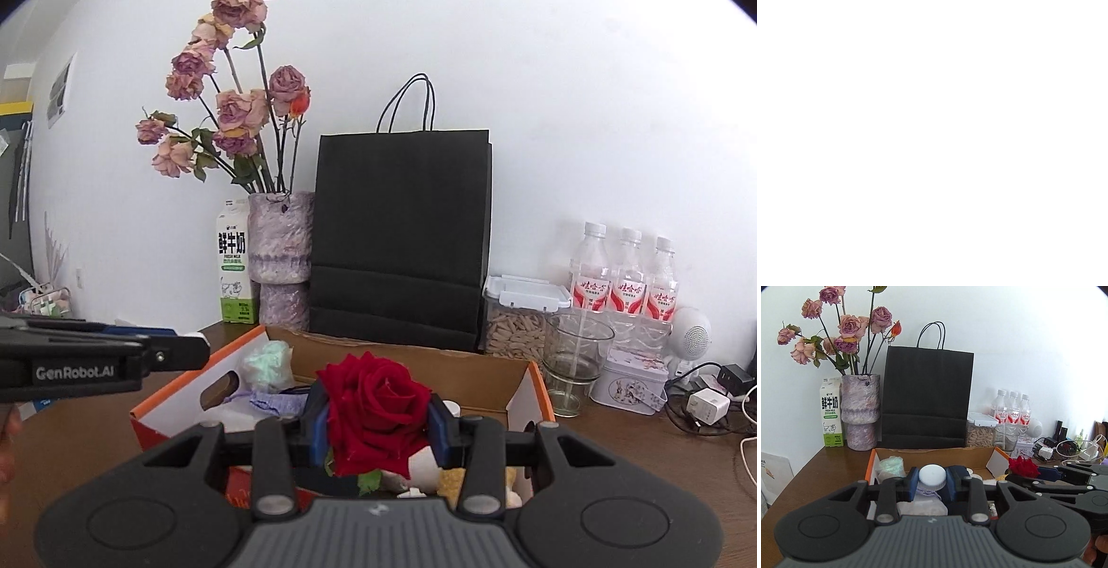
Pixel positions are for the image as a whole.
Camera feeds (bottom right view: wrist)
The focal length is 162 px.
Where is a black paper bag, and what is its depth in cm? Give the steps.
Pixel: (928, 399)
Edges: (884, 382), (970, 389)
Span in pixels = sqrt((970 - 884)**2 + (389 - 382)**2) = 86 px
Actual span ~ 25.2 cm
Depth = focal length * actual span / span in pixels = 162 * 25.2 / 86 = 47.5 cm
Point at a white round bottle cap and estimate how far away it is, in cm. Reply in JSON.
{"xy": [932, 475], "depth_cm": 13.3}
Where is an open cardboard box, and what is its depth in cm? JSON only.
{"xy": [934, 454], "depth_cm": 40.5}
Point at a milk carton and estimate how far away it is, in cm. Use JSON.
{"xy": [831, 414], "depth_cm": 46.1}
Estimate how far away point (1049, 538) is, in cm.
3.7
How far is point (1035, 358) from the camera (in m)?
0.56
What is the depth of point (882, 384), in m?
0.52
